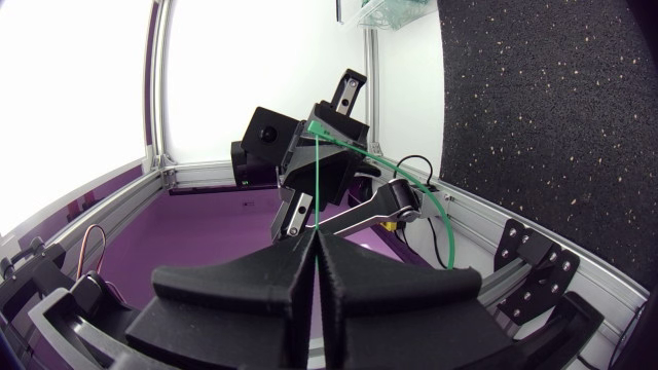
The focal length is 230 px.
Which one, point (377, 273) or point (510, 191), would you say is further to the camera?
point (510, 191)

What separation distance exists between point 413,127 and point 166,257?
7.812 feet

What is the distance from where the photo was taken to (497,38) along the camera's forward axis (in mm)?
270

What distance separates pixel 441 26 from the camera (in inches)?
15.83

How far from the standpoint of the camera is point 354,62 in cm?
77.1

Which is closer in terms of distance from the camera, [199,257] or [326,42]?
[326,42]

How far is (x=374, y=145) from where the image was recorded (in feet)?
2.648

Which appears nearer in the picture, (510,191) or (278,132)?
(278,132)

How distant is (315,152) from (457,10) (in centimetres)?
48.4

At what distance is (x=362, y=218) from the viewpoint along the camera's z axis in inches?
17.79

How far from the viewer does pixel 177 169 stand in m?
0.676

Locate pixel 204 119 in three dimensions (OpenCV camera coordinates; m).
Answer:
(-0.383, -0.178, 0.697)

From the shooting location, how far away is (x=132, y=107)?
0.506m

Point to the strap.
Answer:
(317,164)

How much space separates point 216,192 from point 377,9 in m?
2.867

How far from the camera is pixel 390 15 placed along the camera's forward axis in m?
0.486

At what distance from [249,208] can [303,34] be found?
2.592 meters

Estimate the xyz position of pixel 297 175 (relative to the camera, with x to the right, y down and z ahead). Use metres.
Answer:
(-0.016, 0.001, 0.171)
